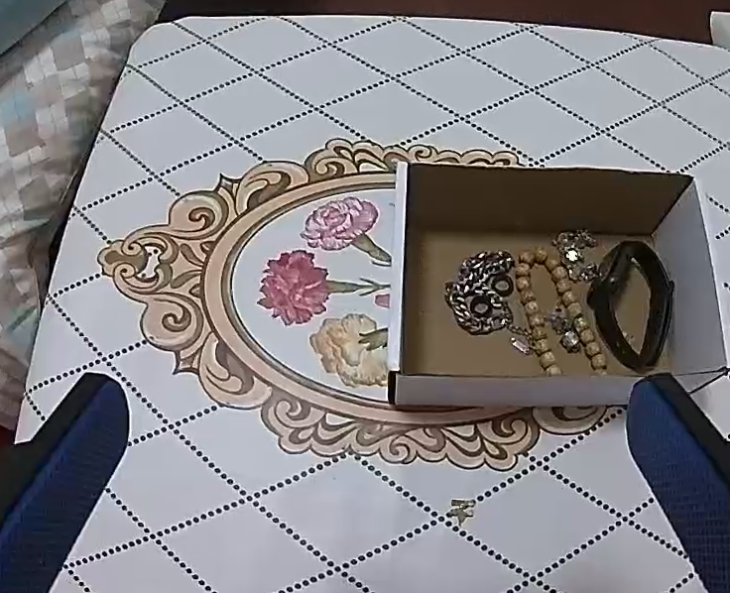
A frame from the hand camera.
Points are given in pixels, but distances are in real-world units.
dist pixel [35, 486] to pixel [338, 538]? Answer in a sentence.
A straight line from pixel [35, 486] to pixel [338, 538] would be 26.0 cm long.
Where along the depth axis is pixel [339, 321], counting from the camera? Answer in a sentence.
Along the camera's viewing axis, pixel [339, 321] is 36.2 cm out.
How much distance separates the camera from pixel [312, 64]? Answer in a sentence.
The camera is separated from pixel [312, 64] by 43.8 cm.
Pixel [59, 185] and pixel [338, 538]: which is further from the camera? Answer in a sentence.
Of the two, pixel [59, 185] and pixel [338, 538], the farther is pixel [59, 185].
